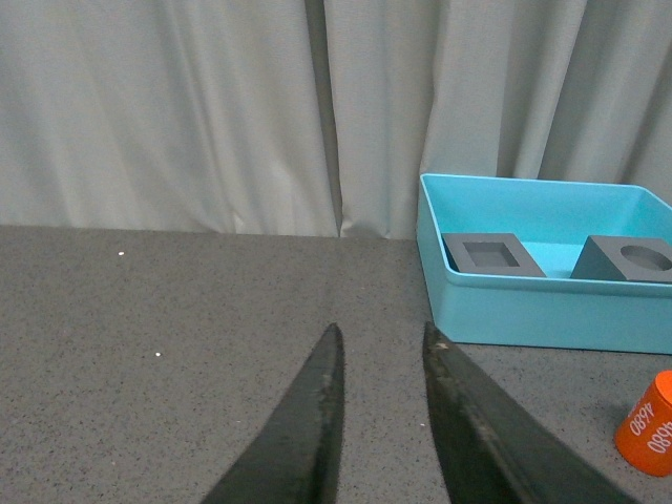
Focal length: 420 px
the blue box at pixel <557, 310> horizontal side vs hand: right
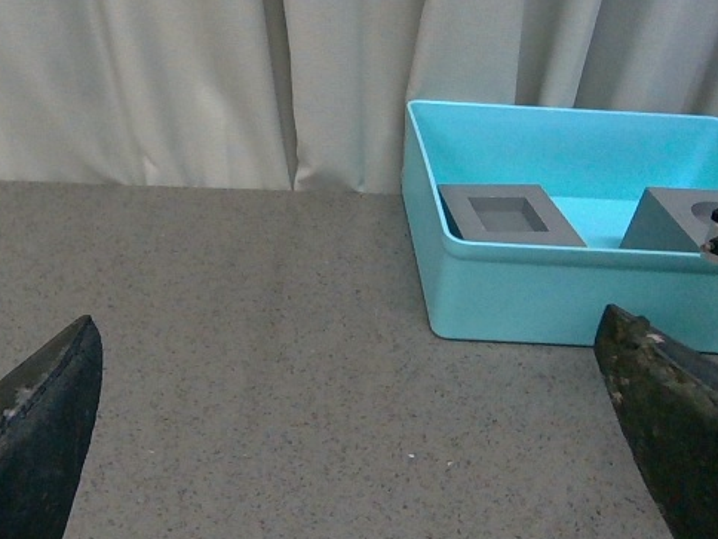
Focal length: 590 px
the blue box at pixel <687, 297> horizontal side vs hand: right
